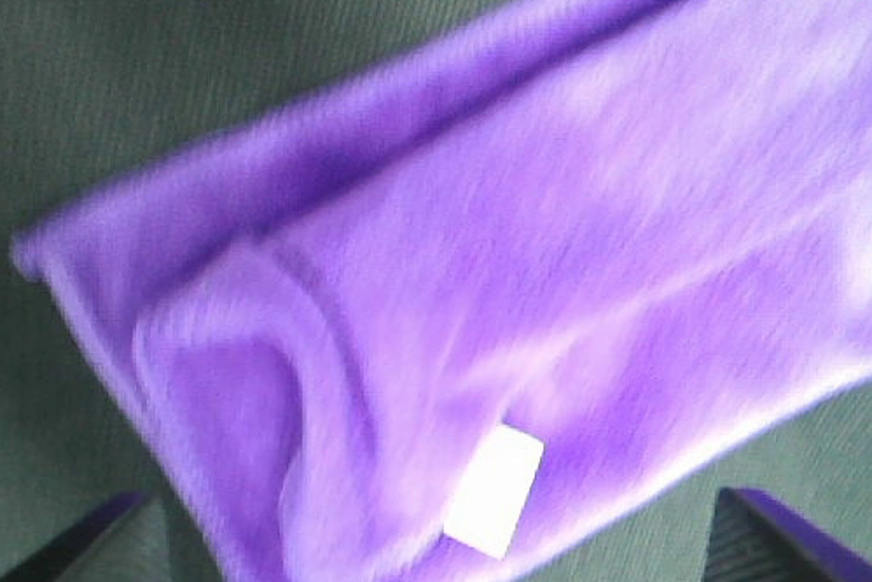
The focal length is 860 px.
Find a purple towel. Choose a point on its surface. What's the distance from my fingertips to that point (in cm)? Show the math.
Where the fingertips would meet: at (436, 553), depth: about 12.1 cm
Purple towel: at (675, 198), depth: about 22.7 cm
Forward = object depth - fingertip depth = 22.7 - 12.1 = 10.6 cm
Right of the fingertips: about 6.3 cm
Down from the fingertips: about -6.6 cm
Total distance = sqrt(forward^2 + right^2 + down^2) = sqrt(10.6^2 + 6.3^2 + (-6.6)^2) = 14.0 cm
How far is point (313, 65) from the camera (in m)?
0.195
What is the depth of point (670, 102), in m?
0.220
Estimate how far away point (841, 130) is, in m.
0.234
